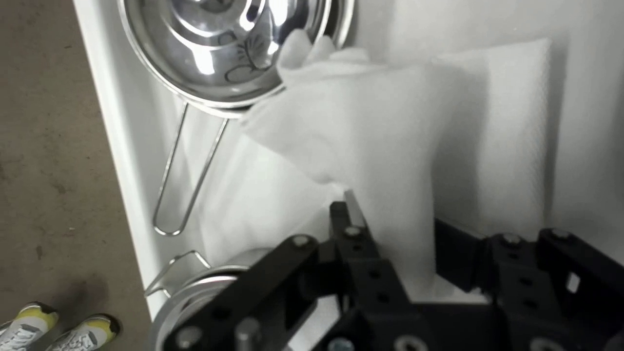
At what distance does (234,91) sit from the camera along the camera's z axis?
0.161 metres

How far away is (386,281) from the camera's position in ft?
0.300

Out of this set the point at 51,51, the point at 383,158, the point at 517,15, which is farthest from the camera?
the point at 51,51

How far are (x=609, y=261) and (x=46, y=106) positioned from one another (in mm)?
1454

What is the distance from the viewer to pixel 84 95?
3.709ft

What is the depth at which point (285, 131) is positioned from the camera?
154 millimetres

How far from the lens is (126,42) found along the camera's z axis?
18.7 centimetres

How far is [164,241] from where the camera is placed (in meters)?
0.204

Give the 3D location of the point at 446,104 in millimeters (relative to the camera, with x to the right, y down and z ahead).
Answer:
(51, -27, 133)

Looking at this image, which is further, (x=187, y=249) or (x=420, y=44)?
(x=187, y=249)

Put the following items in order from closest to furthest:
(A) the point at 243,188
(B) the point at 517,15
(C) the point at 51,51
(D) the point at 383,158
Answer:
(D) the point at 383,158 < (B) the point at 517,15 < (A) the point at 243,188 < (C) the point at 51,51

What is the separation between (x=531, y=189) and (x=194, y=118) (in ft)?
0.554

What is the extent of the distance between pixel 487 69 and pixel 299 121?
7.7cm

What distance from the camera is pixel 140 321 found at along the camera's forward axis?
4.143ft

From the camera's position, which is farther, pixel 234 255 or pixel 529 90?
pixel 234 255

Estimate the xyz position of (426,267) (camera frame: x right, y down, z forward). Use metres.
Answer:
(0.043, 0.034, 0.133)

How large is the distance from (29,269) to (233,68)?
160.4 centimetres

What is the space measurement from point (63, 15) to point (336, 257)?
1.339 m

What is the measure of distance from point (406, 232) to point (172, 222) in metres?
0.138

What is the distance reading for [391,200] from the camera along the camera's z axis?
0.131 m

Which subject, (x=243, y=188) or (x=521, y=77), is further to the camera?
(x=243, y=188)

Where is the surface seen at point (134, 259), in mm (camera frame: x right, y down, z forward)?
(-599, 286, 1216)

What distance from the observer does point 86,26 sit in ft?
0.584
